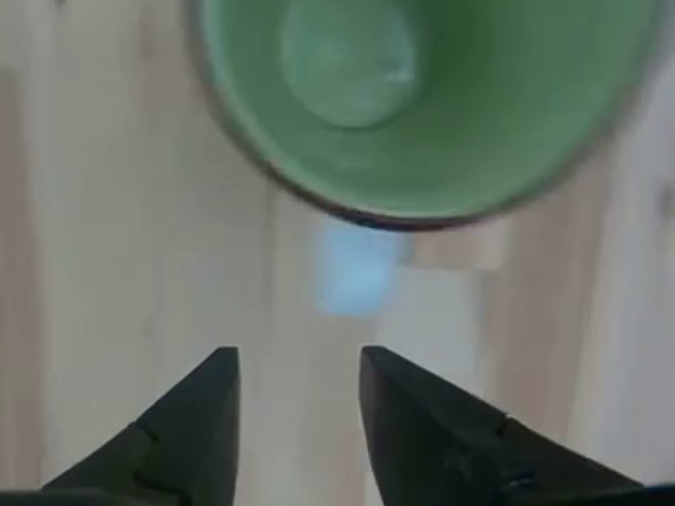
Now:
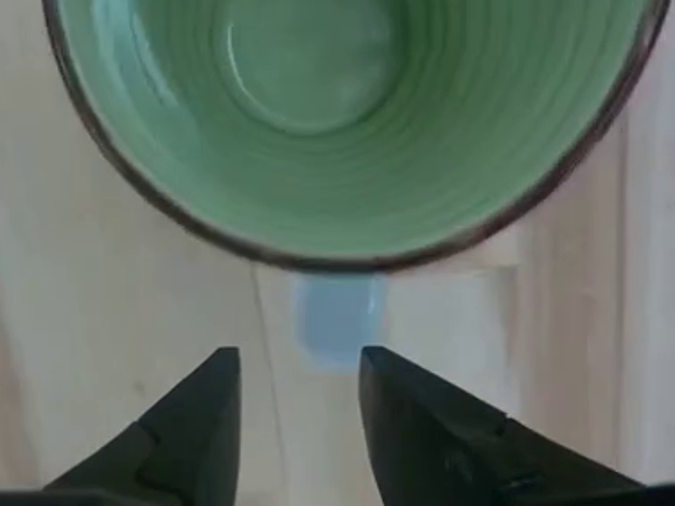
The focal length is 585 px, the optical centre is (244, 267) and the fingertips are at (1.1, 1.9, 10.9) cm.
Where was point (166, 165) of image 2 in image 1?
[251, 125]
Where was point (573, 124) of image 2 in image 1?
[571, 140]
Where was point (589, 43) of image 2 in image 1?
[590, 77]
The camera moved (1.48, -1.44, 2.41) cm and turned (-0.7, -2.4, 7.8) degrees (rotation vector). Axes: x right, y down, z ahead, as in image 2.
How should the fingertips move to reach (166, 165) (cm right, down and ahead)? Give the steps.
Same point in image 1: (251, 125)
Lens distortion: small
With the camera's turn undone = (251, 125) rotated by (0.7, 2.4, -7.8) degrees = (256, 116)
Parallax in x = 256 - 166 = 90 px
Pixels from centre = 256 - 244 = 12 px
Depth = (focal length · move right - pixels from centre · move ahead) / parallax = (585 · 1.48 - 12 · 2.41) / 90 = (865.8 - 28.92) / 90 = 836.88 / 90 = 9.3 cm
Right of the camera = (x - centre x) · depth / focal length = (166 - 244) · 9.3 / 585 = -1.2 cm
Down from the camera = (y - centre y) · depth / focal length = (165 - 267) · 9.3 / 585 = -1.6 cm
Offset = (right, down, depth) - fingertips = (-1.2, -1.6, 9.3) - (1.1, 1.9, 10.9) = (-2.3, -3.5, -1.6) cm
Between the fingers? no
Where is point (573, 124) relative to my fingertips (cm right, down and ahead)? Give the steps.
Same point in image 1: (571, 140)
Lens distortion: small
With the camera's turn undone = (571, 140) rotated by (0.7, 2.4, -7.8) degrees = (583, 83)
Parallax in y = 83 - 124 = -41 px
Pixels from centre = 83 - 267 = -184 px
Depth = (focal length · move down - pixels from centre · move ahead) / parallax = (585 · (-1.44) - (-184) · 2.41) / (-41) = (-842.4 - (-443.44)) / (-41) = -398.96 / (-41) = 9.7 cm
Right of the camera = (x - centre x) · depth / focal length = (573 - 244) · 9.7 / 585 = 5.5 cm
Down from the camera = (y - centre y) · depth / focal length = (124 - 267) · 9.7 / 585 = -2.4 cm
Offset = (right, down, depth) - fingertips = (5.5, -2.4, 9.7) - (1.1, 1.9, 10.9) = (4.4, -4.3, -1.2) cm
Between the fingers? no
